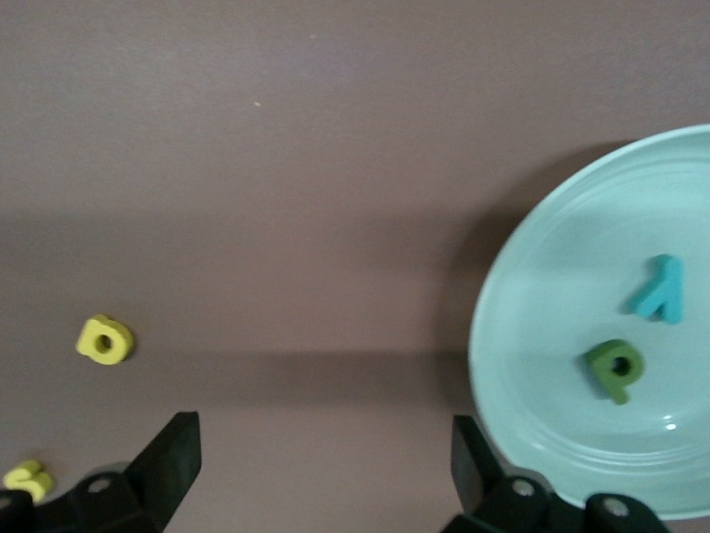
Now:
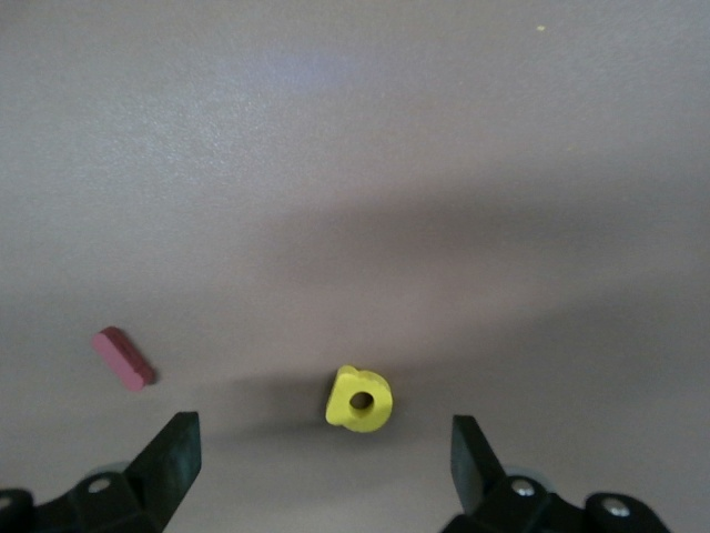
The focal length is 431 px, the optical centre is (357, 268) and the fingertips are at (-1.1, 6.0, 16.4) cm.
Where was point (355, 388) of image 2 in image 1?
[98, 332]
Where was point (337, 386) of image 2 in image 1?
[86, 328]
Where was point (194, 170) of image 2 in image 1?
out of view
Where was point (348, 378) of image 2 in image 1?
[95, 323]
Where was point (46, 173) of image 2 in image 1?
out of view
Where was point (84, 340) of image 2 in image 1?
out of view
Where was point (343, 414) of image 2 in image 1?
[89, 349]
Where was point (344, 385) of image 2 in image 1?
[91, 328]
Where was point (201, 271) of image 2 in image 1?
out of view
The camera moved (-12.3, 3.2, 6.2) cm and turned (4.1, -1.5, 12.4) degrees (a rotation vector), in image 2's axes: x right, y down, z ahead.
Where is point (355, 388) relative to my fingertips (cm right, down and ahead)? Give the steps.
Same point in image 1: (98, 332)
Lens distortion: small
With the camera's turn undone = (98, 332) rotated by (-4.1, 1.5, -12.4) degrees = (132, 416)
Shift in x = 132 - 355 = -223 px
Pixels from centre = 132 - 357 = -225 px
Depth = (focal length * move right - pixels from centre * move ahead) / shift = (431 * (-12.3) - (-225) * 6.2) / (-223) = (-5301.3 - (-1395)) / (-223) = -3906.3 / (-223) = 17.5 cm
Right of the camera = (x - centre x) * depth / focal length = (355 - 357) * 17.5 / 431 = -0.1 cm
Down from the camera = (y - centre y) * depth / focal length = (388 - 268) * 17.5 / 431 = 4.9 cm
From the fingertips = (right, down, depth) - fingertips = (-0.1, 4.9, 17.5) - (-1.1, 6.0, 16.4) = (1.0, -1.1, 1.1) cm
Would closing now pinch that exact spot? maybe
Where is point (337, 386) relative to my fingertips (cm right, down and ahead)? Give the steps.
Same point in image 1: (86, 328)
Lens distortion: small
With the camera's turn undone = (86, 328) rotated by (-4.1, 1.5, -12.4) degrees = (119, 414)
Shift in x = 119 - 337 = -218 px
Pixels from centre = 119 - 357 = -238 px
Depth = (focal length * move right - pixels from centre * move ahead) / shift = (431 * (-12.3) - (-238) * 6.2) / (-218) = (-5301.3 - (-1475.6)) / (-218) = -3825.7 / (-218) = 17.5 cm
Right of the camera = (x - centre x) * depth / focal length = (337 - 357) * 17.5 / 431 = -0.8 cm
Down from the camera = (y - centre y) * depth / focal length = (386 - 268) * 17.5 / 431 = 4.8 cm
From the fingertips = (right, down, depth) - fingertips = (-0.8, 4.8, 17.5) - (-1.1, 6.0, 16.4) = (0.3, -1.2, 1.1) cm
Would closing now pinch that exact spot? maybe
